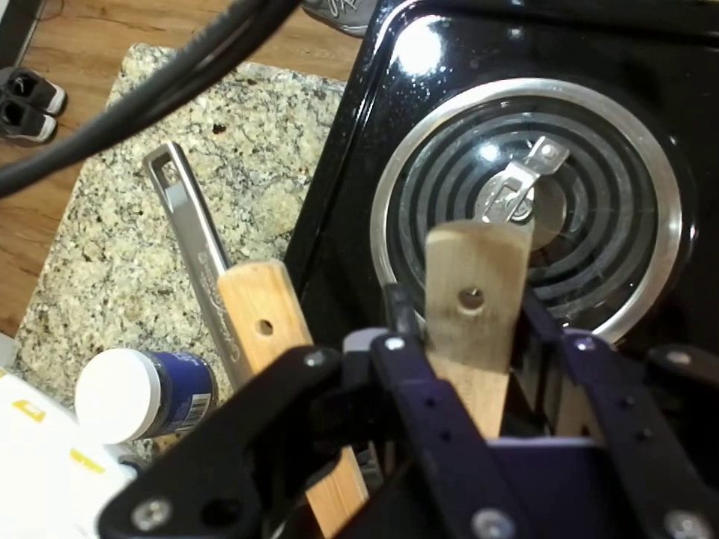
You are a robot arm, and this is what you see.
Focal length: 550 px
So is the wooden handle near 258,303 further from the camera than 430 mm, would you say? no
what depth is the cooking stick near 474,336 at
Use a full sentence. The z-distance from the camera to the cooking stick near 474,336 is 157 mm.
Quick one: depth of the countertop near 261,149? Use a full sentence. The camera sees the countertop near 261,149 at a depth of 476 mm.
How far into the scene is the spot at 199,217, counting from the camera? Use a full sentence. The picture puts the spot at 199,217 at a depth of 280 mm.
